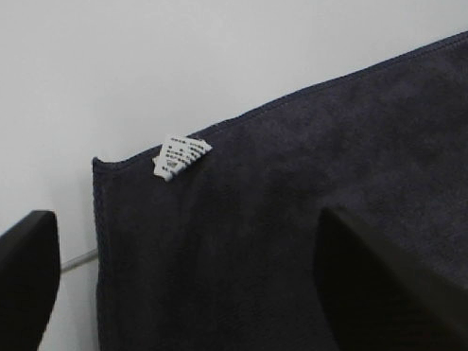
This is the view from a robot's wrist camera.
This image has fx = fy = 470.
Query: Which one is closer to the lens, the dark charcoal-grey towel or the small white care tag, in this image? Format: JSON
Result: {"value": "dark charcoal-grey towel"}
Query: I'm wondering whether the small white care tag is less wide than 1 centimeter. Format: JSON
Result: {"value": false}
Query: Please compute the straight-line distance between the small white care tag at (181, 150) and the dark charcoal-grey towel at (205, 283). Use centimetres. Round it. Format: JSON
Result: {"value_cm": 6}
